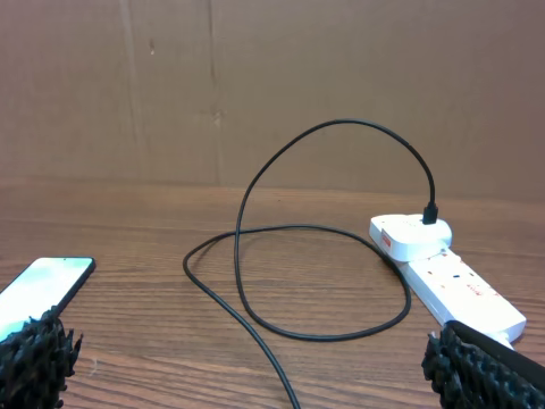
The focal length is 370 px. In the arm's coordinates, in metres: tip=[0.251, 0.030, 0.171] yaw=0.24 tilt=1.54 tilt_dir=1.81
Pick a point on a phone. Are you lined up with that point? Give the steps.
Phone: pixel (42, 289)
Where the gripper would land if lowered straight down: below the picture
Gap right in the picture ≈ -0.235 m
Gap up in the picture ≈ 0.237 m
Picture right, in the arm's axes = (cos(yaw), sin(yaw)) = (cos(0.24), sin(0.24)) = (0.971, 0.238)
Picture up, in the arm's axes = (-sin(yaw), cos(yaw)) = (-0.238, 0.971)
Move = gap right · picture right + gap up · picture up = -0.235 · (0.971, 0.238) + 0.237 · (-0.238, 0.971) = (-0.285, 0.174) m
Target = tip + move = (0.251, 0.030) + (-0.285, 0.174) = (-0.034, 0.204) m
Length of the move = √((-0.285)² + 0.174²) = 0.334 m
Lined up (within 0.02 m)? 0.334 ≥ 0.02, so no
